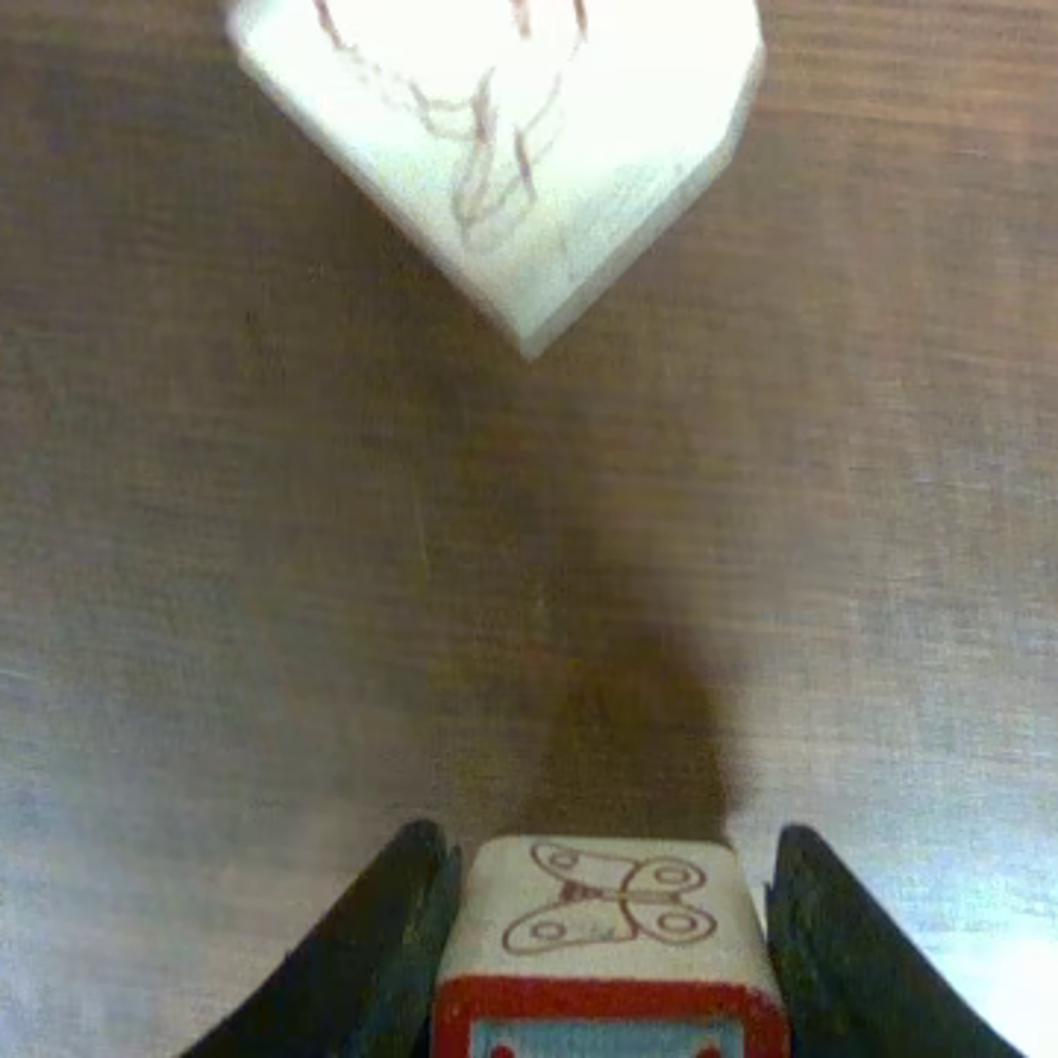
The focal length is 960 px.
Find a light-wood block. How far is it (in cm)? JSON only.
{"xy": [603, 950], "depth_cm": 7.8}
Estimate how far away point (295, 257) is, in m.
0.109
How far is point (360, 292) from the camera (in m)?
0.109
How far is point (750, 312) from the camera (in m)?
0.109
